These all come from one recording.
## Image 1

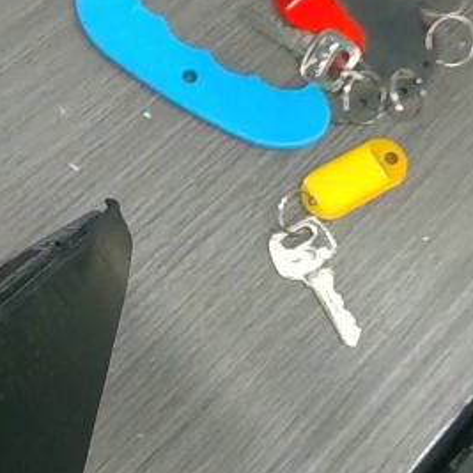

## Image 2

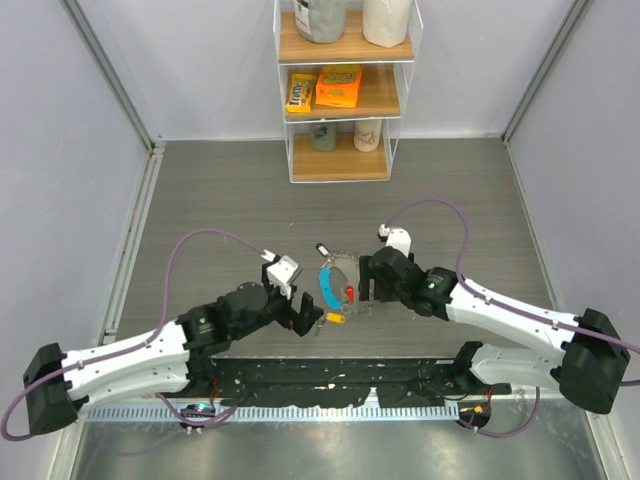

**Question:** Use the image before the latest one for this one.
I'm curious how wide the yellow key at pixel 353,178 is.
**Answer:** 22 mm

